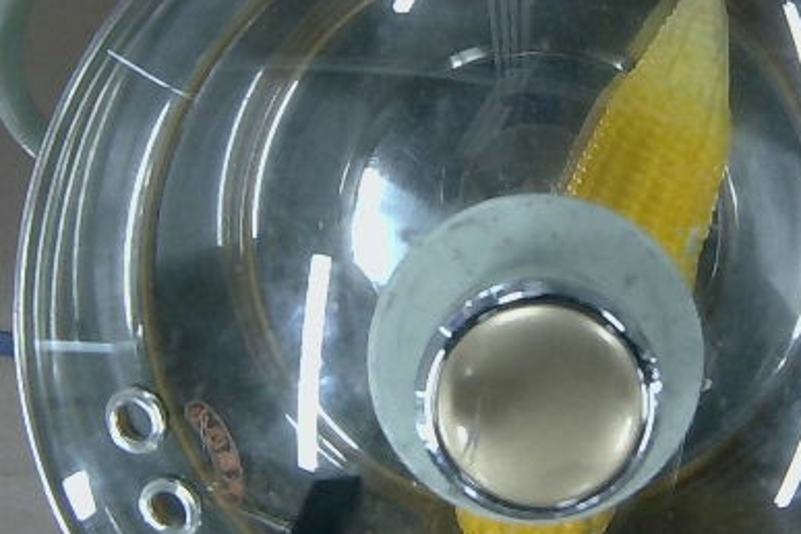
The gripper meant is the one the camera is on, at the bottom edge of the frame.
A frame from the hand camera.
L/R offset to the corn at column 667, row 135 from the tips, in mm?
The lateral move that lines the hand up with the corn at column 667, row 135 is 30mm to the right.

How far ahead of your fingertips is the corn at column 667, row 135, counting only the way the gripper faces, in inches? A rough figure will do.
The forward distance from the fingertips along the gripper's pointing direction to the corn at column 667, row 135 is 5in.

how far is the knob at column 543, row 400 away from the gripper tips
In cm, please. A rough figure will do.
The gap from the gripper tips to the knob at column 543, row 400 is around 2cm.

